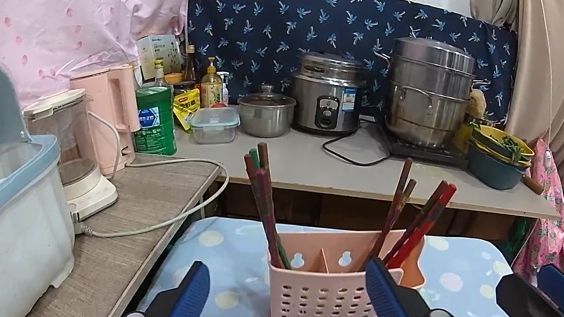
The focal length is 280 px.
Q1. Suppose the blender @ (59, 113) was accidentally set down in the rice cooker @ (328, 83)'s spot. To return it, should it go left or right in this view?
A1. left

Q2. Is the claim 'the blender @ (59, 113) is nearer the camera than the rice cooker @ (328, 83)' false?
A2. no

